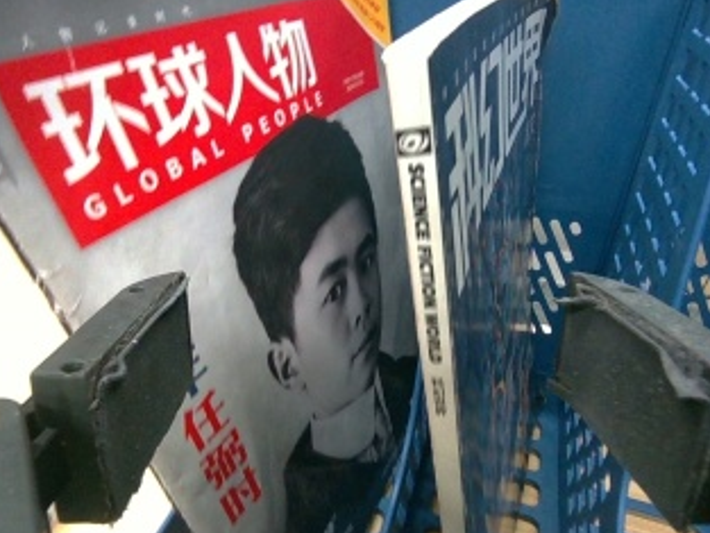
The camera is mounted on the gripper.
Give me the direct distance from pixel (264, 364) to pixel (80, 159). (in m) 0.099
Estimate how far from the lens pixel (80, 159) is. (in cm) 12.9
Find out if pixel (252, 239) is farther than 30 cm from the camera no
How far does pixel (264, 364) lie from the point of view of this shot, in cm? 19.2
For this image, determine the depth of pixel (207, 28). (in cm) 16.3
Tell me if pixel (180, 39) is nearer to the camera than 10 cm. no
